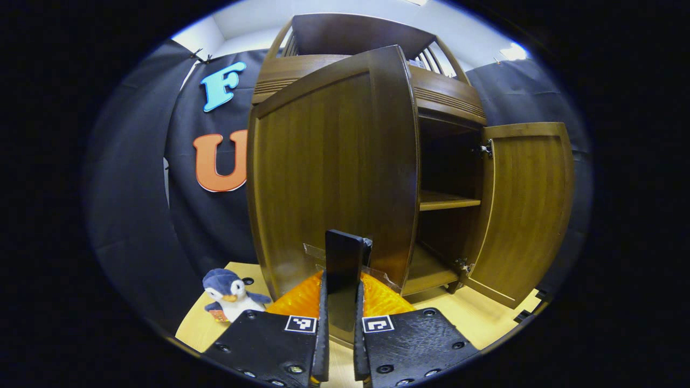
* **the spot at 252,164 camera depth:** 255 mm.
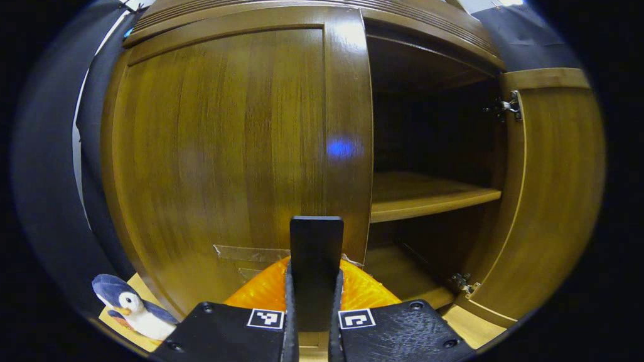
* **the spot at 471,133 camera depth:** 277 mm.
